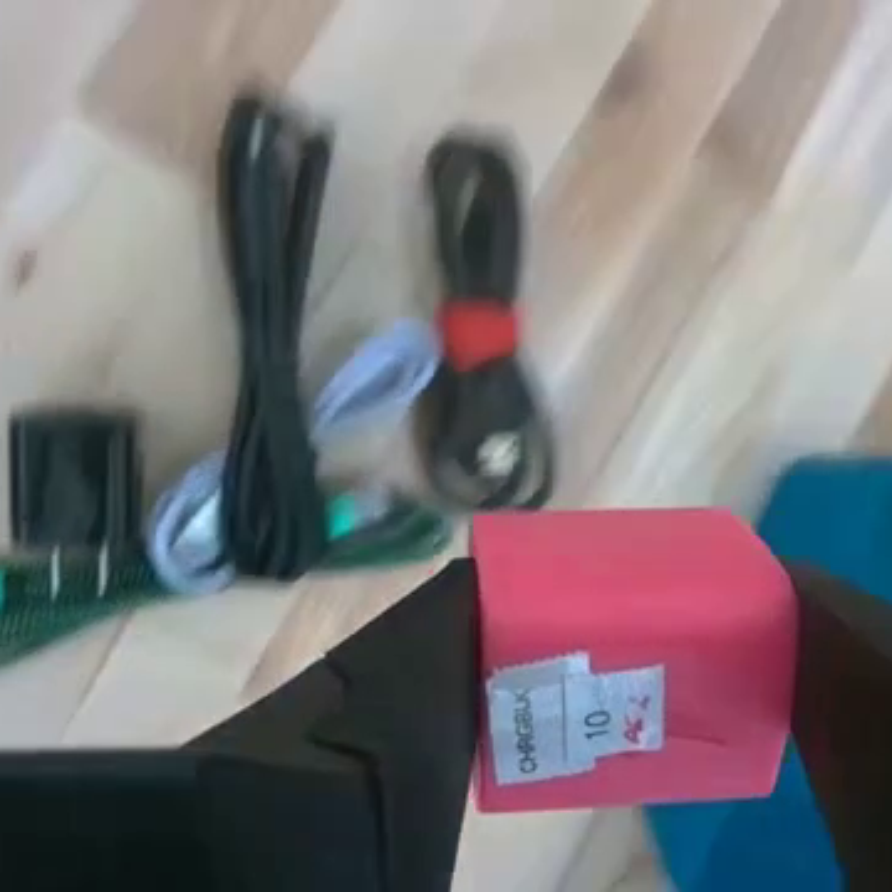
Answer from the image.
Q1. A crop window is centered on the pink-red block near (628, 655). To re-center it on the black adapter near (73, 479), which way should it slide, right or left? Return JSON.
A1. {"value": "left"}

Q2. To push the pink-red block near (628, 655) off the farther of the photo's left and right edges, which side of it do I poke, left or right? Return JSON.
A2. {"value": "right"}

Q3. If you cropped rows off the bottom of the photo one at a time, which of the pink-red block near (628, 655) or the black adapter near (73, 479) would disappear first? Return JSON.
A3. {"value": "the pink-red block"}

